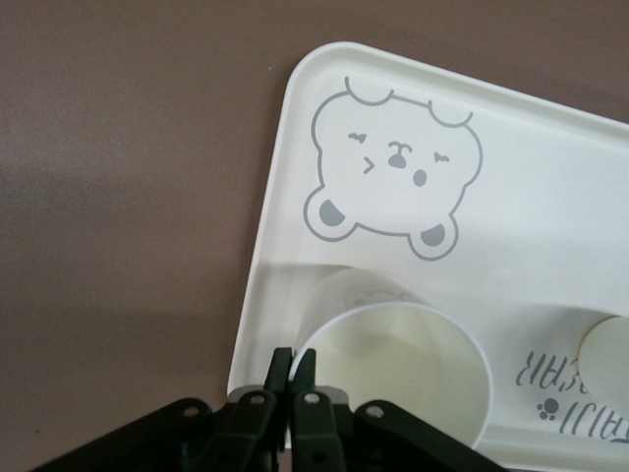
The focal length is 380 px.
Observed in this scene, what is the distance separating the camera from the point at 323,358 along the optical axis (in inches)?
8.25

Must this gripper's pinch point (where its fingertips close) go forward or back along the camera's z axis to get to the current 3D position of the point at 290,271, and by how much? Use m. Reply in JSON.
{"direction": "forward", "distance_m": 0.044}

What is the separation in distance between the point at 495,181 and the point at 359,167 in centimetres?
8.4

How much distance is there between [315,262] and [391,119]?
8.9cm

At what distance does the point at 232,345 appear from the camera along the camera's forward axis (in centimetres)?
21.2

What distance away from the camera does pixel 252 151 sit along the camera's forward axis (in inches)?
8.08

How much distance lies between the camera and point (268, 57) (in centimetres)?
20.3

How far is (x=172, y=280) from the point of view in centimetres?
20.4

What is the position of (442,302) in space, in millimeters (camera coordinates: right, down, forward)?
(74, 37, 226)

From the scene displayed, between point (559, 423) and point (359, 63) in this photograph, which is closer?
point (359, 63)

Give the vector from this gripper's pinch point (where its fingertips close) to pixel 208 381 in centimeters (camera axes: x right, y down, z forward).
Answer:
(-5.0, 1.6, 4.7)

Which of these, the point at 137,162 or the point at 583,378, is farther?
the point at 583,378

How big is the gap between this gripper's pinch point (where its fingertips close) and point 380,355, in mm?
65

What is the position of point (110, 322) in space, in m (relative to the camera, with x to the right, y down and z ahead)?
(-0.110, 0.043, 0.201)

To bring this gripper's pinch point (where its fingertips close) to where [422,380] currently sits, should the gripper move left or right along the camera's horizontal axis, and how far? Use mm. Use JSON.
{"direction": "right", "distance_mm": 61}

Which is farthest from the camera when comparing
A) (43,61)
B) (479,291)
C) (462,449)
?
(479,291)

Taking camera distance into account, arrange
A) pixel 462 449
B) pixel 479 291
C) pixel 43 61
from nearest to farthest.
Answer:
1. pixel 462 449
2. pixel 43 61
3. pixel 479 291

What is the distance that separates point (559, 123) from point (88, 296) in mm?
283

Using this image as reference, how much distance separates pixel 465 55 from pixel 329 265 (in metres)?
0.145

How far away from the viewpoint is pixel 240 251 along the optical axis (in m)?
0.209

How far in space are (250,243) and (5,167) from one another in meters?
0.125

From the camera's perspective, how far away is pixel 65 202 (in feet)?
0.632

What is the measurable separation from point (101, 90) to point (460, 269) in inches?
8.60

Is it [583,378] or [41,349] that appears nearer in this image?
[41,349]

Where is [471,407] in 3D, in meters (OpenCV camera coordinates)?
(0.061, 0.067, 0.151)

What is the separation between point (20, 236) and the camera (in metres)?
0.191

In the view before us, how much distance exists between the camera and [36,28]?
7.26 inches
